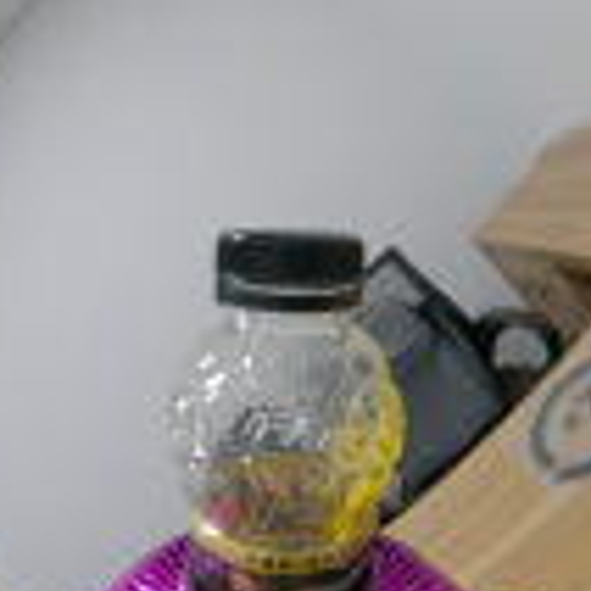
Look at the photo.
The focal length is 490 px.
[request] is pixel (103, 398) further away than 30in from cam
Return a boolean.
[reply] true
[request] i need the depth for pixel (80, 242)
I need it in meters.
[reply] 1.647
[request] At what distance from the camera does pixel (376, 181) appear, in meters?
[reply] 1.595
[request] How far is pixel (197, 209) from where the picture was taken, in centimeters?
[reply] 162.5
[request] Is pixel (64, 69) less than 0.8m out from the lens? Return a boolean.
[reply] false
